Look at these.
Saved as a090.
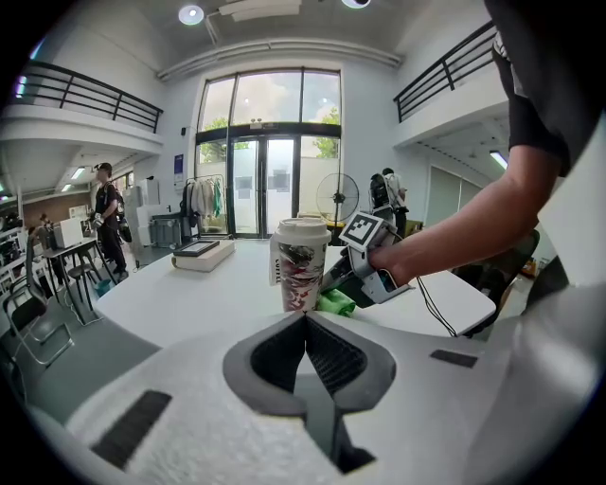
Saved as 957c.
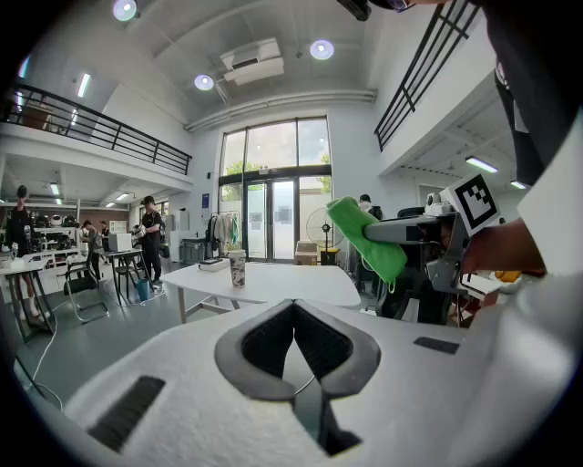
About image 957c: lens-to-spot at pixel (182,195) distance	13.3 ft.
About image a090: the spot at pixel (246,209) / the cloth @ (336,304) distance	11.3 ft.
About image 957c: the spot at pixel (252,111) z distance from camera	11.4 ft.
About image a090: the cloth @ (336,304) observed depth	0.8 ft.
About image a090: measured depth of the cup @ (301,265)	0.7 ft.
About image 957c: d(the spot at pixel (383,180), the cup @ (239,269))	12.6 ft.
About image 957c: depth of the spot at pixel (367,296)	7.6 ft.
